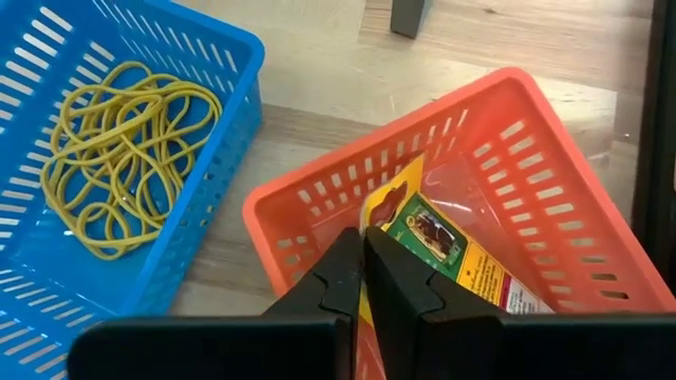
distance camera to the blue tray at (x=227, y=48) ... 139mm
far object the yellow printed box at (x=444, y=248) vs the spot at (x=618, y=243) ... the yellow printed box at (x=444, y=248)
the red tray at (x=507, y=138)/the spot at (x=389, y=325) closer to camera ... the spot at (x=389, y=325)
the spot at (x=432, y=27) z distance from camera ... 187mm
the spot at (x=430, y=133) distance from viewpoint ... 135mm
